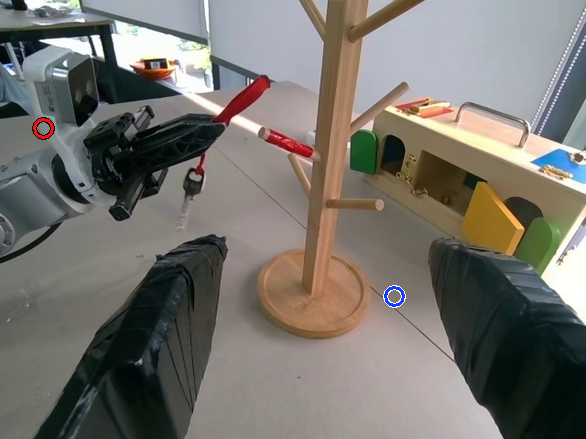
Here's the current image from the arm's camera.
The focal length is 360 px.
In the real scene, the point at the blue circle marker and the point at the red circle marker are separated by thirty-six centimetres, point to point.
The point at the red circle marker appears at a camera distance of twenty-seven centimetres.
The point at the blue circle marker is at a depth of forty centimetres.
